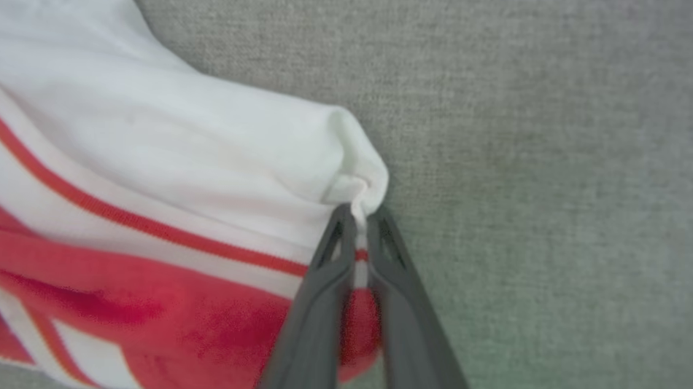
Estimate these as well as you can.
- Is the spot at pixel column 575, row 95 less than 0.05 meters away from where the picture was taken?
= No.
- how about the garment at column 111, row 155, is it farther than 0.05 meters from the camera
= Yes.
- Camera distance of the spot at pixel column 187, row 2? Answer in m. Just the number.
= 0.101
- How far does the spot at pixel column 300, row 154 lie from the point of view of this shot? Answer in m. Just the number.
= 0.095
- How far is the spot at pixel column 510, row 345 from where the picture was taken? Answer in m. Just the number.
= 0.097
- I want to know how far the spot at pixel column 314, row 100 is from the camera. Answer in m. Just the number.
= 0.098
